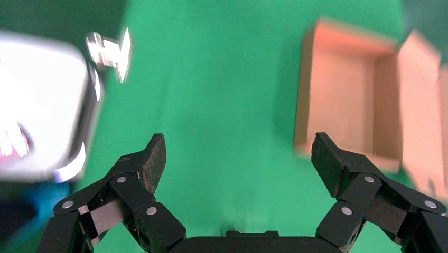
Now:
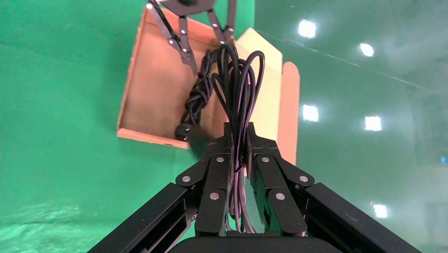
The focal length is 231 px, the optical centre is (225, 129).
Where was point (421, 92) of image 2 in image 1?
out of view
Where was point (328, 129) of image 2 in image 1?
out of view
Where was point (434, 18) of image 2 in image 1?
out of view
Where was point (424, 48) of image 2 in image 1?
out of view
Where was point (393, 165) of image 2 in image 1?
out of view
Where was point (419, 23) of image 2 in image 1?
out of view
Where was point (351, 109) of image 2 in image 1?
out of view
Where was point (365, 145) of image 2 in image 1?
out of view
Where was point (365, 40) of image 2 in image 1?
out of view
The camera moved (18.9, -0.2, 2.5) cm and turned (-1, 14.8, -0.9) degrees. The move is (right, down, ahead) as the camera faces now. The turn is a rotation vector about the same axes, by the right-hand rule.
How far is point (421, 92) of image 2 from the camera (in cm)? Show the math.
In image 1: out of view, so can't triangulate
Depth ≈ 93.6 cm
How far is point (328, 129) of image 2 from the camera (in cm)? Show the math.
In image 1: out of view, so can't triangulate
Depth ≈ 65.3 cm
